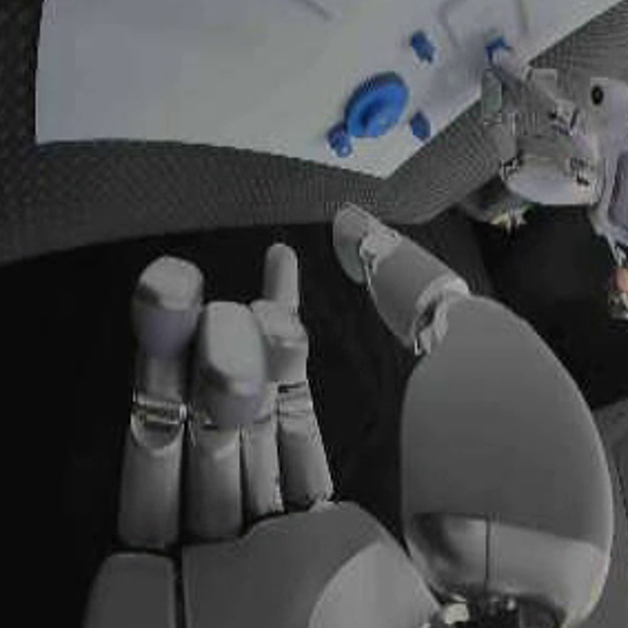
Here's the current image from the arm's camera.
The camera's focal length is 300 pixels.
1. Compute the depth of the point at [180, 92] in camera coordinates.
15.3 cm
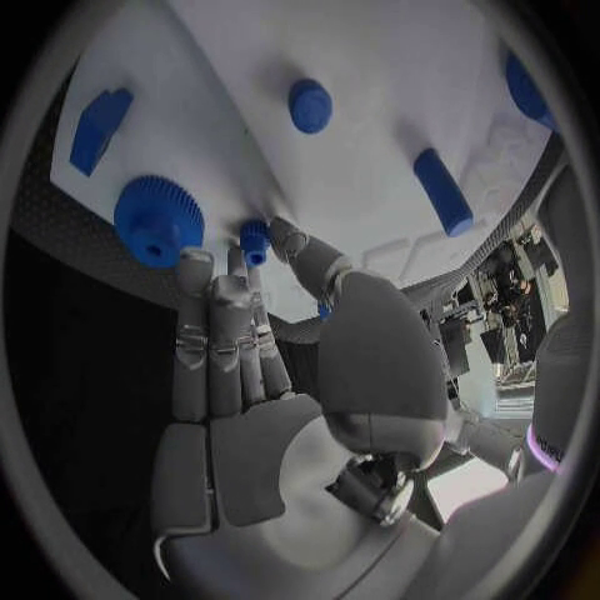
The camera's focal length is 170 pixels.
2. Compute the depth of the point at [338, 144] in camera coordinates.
6.3 cm
